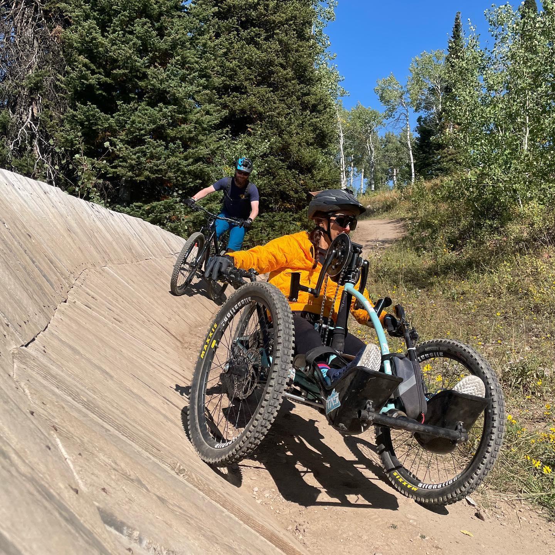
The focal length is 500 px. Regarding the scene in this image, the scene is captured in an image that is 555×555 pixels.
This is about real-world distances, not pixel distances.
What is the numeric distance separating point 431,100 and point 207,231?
4692cm

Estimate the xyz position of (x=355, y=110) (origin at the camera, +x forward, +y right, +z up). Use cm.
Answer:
(6062, 938, 2012)

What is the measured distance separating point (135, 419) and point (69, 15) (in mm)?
11728

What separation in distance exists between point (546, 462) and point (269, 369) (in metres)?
2.47

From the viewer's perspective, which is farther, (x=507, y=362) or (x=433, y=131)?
(x=433, y=131)

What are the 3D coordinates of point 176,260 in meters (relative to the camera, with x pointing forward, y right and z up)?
(7.33, -1.46, 0.24)

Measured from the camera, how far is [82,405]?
2.09m

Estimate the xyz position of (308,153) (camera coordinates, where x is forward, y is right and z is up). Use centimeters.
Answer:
(1761, 107, 432)

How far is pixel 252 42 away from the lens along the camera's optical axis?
1942 cm

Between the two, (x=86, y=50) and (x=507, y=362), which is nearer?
(x=507, y=362)

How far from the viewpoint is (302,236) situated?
3.77 metres

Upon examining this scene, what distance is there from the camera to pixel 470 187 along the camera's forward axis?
1420 centimetres

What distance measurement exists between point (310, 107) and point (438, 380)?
18334mm

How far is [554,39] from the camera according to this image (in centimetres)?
1210

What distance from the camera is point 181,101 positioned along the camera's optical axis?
11039 millimetres

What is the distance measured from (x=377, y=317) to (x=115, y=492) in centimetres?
187

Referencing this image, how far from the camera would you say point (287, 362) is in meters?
2.66

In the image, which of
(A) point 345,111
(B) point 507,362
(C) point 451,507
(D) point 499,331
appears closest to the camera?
(C) point 451,507

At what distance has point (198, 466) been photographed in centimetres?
265

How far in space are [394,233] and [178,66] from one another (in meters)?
12.8

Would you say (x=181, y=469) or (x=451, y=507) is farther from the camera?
(x=451, y=507)

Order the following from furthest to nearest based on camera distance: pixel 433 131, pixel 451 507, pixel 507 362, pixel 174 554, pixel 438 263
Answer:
pixel 433 131 → pixel 438 263 → pixel 507 362 → pixel 451 507 → pixel 174 554

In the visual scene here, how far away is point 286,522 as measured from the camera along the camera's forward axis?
9.26ft
